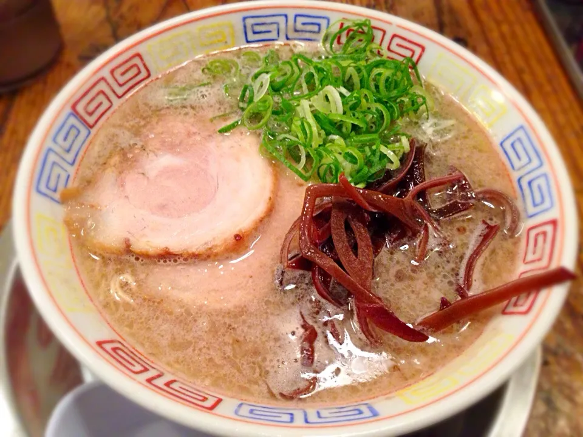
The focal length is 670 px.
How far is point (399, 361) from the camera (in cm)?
20.9
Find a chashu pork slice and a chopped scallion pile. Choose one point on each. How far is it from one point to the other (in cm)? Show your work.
Chashu pork slice: pixel (174, 193), depth ~ 24.2 cm
Chopped scallion pile: pixel (328, 105), depth ~ 24.5 cm
Difference in the image plane ~ 6.4 cm
Depth difference = 24.5 - 24.2 = 0.3 cm
Total distance = sqrt(difference in the image plane**2 + depth difference**2) = sqrt(6.4**2 + 0.3**2) = 6.4 cm
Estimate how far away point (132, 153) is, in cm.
25.0
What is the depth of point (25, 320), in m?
0.242
